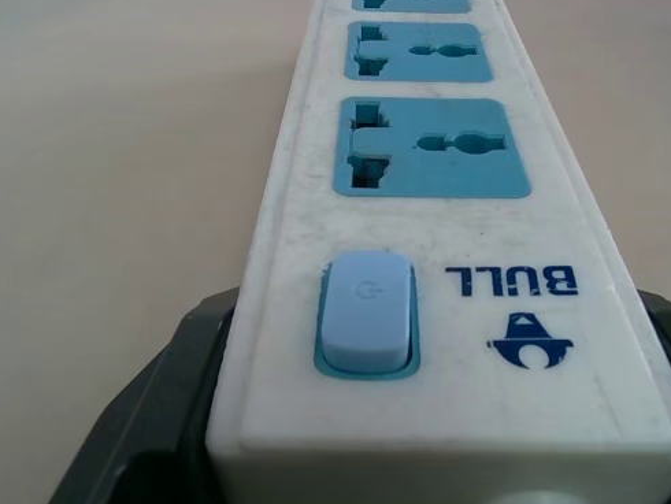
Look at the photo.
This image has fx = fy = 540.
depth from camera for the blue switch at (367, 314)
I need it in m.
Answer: 0.065
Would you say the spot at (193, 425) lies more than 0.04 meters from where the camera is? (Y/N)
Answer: Y
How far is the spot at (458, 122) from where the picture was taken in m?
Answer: 0.098
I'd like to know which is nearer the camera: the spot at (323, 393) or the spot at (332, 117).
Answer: spot at (323, 393)
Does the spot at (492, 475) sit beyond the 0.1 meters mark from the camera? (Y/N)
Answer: N
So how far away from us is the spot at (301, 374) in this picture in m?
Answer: 0.064
